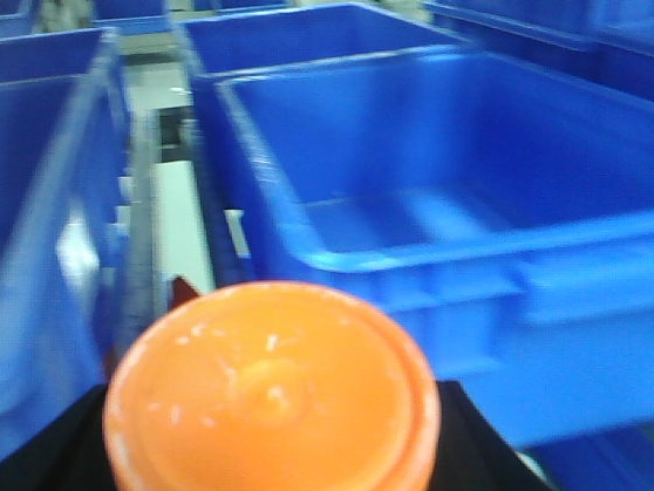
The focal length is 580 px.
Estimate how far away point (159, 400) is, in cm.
8.5
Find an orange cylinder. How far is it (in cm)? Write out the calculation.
Pixel: (271, 410)
Edge pixels: (104, 421), (440, 421)
Apparent size = 440 - 104 = 336 px
Physical size ~ 4.8 cm
Distance from the camera = focal length * physical size / apparent size = 580 * 4.8 / 336 = 8.3 cm
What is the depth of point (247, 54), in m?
0.976
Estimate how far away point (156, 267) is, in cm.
52.7
